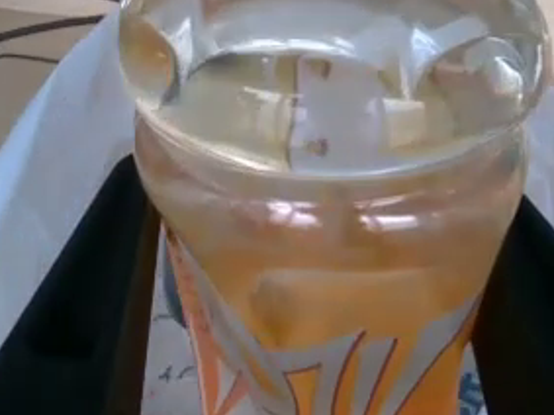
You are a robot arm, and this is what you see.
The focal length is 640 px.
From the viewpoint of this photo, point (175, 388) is 9.0 inches away.
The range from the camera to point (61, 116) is 8.5 inches.
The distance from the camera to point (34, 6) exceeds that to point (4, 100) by 3.6 inches.
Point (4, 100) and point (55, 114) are 9.1 inches apart.
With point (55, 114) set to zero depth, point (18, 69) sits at 9.2 inches.
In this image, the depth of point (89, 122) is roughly 8.9 inches.
